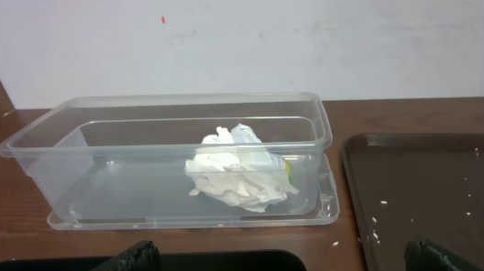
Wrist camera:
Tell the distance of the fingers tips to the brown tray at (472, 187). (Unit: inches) roughly 14.3 in
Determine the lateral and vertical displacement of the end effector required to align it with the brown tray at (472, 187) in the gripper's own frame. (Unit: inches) 9.4 in right, 5.2 in down
